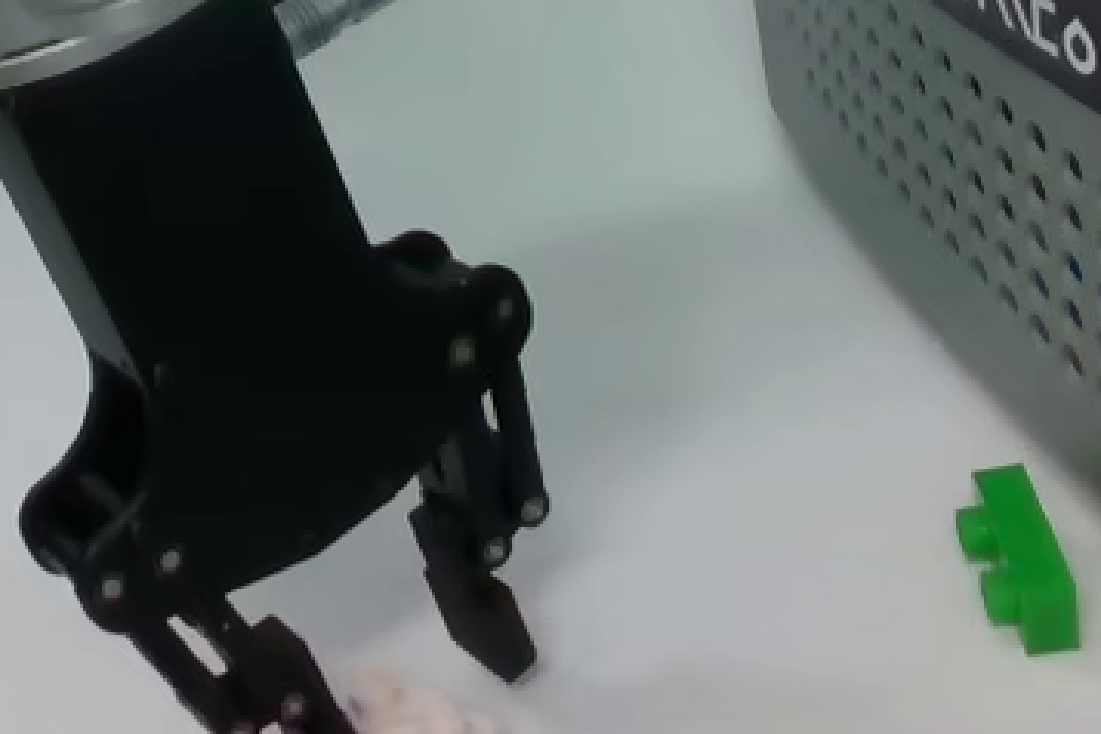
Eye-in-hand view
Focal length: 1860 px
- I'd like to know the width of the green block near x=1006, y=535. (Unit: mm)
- Side to side, the width of the green block near x=1006, y=535 is about 14 mm.
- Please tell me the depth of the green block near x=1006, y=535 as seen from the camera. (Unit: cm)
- In camera coordinates, the green block near x=1006, y=535 has a depth of 32.9 cm.
